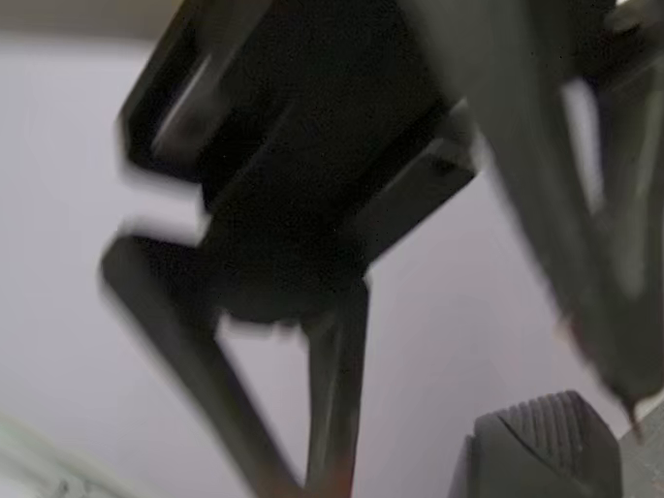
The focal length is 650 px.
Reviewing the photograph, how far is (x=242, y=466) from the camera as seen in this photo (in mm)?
162

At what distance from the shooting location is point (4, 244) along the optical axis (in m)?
0.72

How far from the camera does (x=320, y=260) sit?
168mm

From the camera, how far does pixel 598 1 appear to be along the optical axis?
4.82 inches

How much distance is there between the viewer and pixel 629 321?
0.09 m

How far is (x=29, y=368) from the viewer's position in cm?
76.6

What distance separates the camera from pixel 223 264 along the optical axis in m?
0.17

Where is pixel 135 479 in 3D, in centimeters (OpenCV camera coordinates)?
(-21.7, 25.1, 79.5)

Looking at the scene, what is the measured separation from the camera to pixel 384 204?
0.16m

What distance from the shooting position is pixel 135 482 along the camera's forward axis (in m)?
0.80
